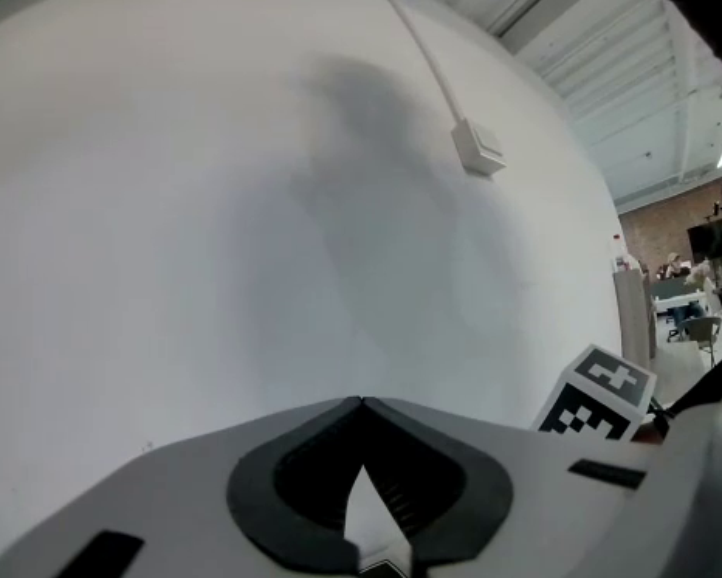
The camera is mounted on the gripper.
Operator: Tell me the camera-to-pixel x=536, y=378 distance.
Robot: 35.3 centimetres
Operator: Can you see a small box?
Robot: yes
